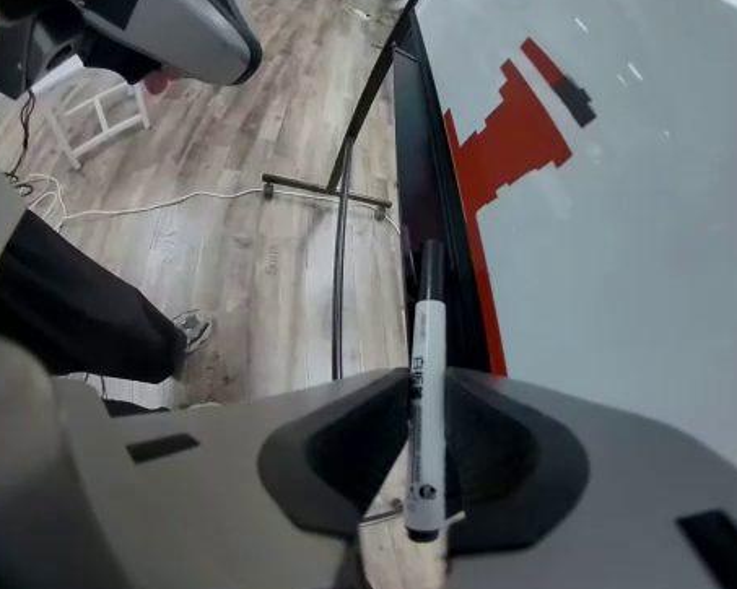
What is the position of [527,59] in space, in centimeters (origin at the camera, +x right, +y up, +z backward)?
(9.5, 14.9, -8.9)

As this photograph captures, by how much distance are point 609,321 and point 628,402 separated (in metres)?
0.033

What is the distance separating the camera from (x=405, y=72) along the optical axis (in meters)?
0.208

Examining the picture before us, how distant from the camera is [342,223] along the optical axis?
0.644 metres

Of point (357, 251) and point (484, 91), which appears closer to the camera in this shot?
point (484, 91)

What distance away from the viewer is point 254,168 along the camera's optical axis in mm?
968

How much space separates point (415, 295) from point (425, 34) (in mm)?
404

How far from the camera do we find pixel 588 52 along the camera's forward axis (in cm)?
5.3

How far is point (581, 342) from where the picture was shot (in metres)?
0.078

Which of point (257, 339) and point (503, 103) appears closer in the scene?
point (503, 103)

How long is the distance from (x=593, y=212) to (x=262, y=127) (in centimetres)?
136.4

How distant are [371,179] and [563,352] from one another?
4.203ft

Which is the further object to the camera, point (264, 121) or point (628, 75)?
point (264, 121)

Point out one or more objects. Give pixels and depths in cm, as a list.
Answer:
- whiteboard marker (423, 402): 11.5 cm
- black tray (427, 183): 16.3 cm

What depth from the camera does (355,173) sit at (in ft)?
3.843

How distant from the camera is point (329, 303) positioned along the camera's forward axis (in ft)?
3.170

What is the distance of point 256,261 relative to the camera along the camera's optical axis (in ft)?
2.974

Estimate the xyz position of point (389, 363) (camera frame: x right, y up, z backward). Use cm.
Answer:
(7.9, -28.0, -99.5)
